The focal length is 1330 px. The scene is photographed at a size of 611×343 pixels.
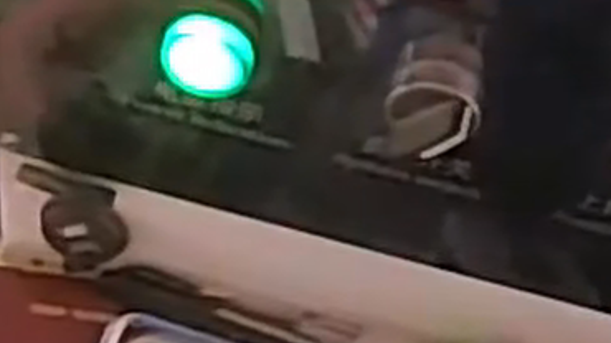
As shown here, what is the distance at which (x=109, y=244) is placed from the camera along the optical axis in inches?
20.17

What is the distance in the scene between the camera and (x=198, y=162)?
1.547 ft

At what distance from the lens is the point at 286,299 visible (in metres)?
0.533

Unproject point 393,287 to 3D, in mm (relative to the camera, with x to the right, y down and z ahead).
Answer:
(34, 45, 518)

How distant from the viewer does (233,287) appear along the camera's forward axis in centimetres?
53.3

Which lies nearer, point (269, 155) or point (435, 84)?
point (435, 84)

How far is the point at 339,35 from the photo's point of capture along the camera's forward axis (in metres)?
0.420

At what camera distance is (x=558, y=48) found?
0.406 m

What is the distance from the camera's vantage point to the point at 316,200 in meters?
0.483

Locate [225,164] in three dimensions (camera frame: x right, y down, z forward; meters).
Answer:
(-0.029, -0.003, 0.470)

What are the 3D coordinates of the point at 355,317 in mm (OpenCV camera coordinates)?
(20, 57, 522)

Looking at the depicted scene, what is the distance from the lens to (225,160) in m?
0.470

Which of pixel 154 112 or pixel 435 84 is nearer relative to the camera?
pixel 435 84

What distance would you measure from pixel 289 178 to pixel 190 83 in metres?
0.070

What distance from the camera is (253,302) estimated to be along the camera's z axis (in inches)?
21.04

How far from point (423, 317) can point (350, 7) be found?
6.24 inches

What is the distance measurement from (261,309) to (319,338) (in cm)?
2.6

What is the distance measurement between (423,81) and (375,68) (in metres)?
0.021

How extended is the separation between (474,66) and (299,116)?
6.1 centimetres

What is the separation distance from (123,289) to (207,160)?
84 mm
